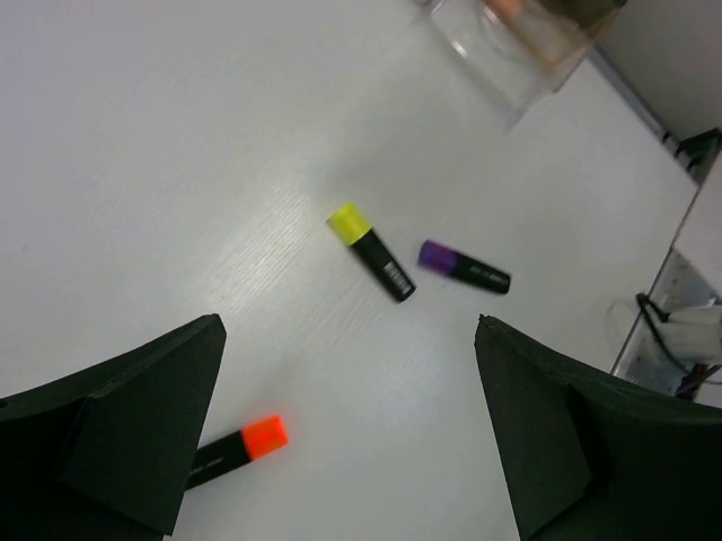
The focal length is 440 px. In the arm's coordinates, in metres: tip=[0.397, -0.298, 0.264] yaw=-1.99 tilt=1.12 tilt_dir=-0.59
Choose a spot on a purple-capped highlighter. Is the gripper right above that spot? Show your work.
Purple-capped highlighter: at (437, 258)
Going straight down, the gripper lands at: (261, 354)
Gap right in the picture ≈ 0.162 m
Gap up in the picture ≈ 0.092 m
Picture right, in the arm's axes = (cos(yaw), sin(yaw)) = (cos(-1.99), sin(-1.99)) = (-0.407, -0.913)
Picture up, in the arm's axes = (-sin(yaw), cos(yaw)) = (0.913, -0.407)
Move = gap right × picture right + gap up × picture up = 0.162 × (-0.407, -0.913) + 0.092 × (0.913, -0.407) = (0.018, -0.185) m
Target = tip + move = (0.397, -0.298) + (0.018, -0.185) = (0.415, -0.483) m
Length of the move = √(0.018² + (-0.185)²) = 0.186 m
Lined up (within 0.02 m)? 0.186 ≥ 0.02, so no
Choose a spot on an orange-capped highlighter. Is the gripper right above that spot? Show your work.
Orange-capped highlighter: at (249, 444)
Going straight down, the gripper lands at: (261, 354)
Gap right in the picture ≈ -0.008 m
Gap up in the picture ≈ -0.071 m
Picture right, in the arm's axes = (cos(yaw), sin(yaw)) = (cos(-1.99), sin(-1.99)) = (-0.407, -0.913)
Picture up, in the arm's axes = (-sin(yaw), cos(yaw)) = (0.913, -0.407)
Move = gap right × picture right + gap up × picture up = -0.008 × (-0.407, -0.913) + (-0.071) × (0.913, -0.407) = (-0.062, 0.036) m
Target = tip + move = (0.397, -0.298) + (-0.062, 0.036) = (0.335, -0.262) m
Length of the move = √((-0.062)² + 0.036²) = 0.072 m
Lined up (within 0.02 m)? 0.072 ≥ 0.02, so no
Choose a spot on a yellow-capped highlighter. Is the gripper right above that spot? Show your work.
Yellow-capped highlighter: at (350, 224)
Going straight down, the gripper lands at: (261, 354)
Gap right in the picture ≈ 0.072 m
Gap up in the picture ≈ 0.116 m
Picture right, in the arm's axes = (cos(yaw), sin(yaw)) = (cos(-1.99), sin(-1.99)) = (-0.407, -0.913)
Picture up, in the arm's axes = (-sin(yaw), cos(yaw)) = (0.913, -0.407)
Move = gap right × picture right + gap up × picture up = 0.072 × (-0.407, -0.913) + 0.116 × (0.913, -0.407) = (0.077, -0.113) m
Target = tip + move = (0.397, -0.298) + (0.077, -0.113) = (0.474, -0.411) m
Length of the move = √(0.077² + (-0.113)²) = 0.137 m
Lined up (within 0.02 m)? 0.137 ≥ 0.02, so no
